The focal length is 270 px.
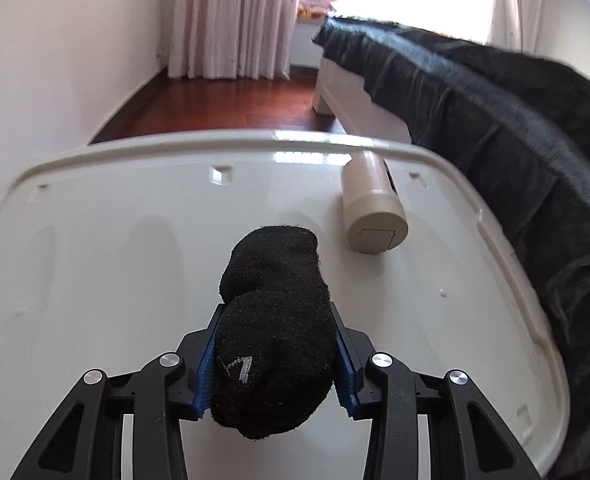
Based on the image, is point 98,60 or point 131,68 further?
point 131,68

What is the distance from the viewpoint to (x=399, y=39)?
19.59 inches

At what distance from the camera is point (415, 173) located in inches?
11.94

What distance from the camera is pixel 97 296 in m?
0.145

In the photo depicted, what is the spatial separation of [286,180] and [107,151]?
0.706 feet

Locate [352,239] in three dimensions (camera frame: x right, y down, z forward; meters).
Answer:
(0.043, -0.001, 0.199)

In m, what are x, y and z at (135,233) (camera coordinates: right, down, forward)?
(-0.127, -0.006, 0.185)

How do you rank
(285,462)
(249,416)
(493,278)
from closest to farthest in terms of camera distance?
(249,416) < (285,462) < (493,278)

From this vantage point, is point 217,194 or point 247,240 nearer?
point 247,240

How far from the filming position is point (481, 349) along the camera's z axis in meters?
0.163

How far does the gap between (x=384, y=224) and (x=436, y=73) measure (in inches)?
15.43

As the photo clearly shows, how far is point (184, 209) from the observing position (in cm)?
20.9

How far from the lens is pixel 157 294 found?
15.8 centimetres

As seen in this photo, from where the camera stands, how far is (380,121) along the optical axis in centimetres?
64.5

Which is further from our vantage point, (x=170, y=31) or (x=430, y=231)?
(x=170, y=31)

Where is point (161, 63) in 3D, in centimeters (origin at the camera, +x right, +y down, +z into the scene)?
(-86.7, -120.0, 132.1)

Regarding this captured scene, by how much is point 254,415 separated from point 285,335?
0.097 ft

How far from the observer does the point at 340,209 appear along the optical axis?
23.7 cm

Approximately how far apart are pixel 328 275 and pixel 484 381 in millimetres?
157

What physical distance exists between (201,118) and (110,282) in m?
1.138

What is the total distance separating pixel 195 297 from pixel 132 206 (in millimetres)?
111

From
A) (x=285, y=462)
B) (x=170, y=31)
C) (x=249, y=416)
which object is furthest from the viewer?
(x=170, y=31)

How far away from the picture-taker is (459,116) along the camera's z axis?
0.328m
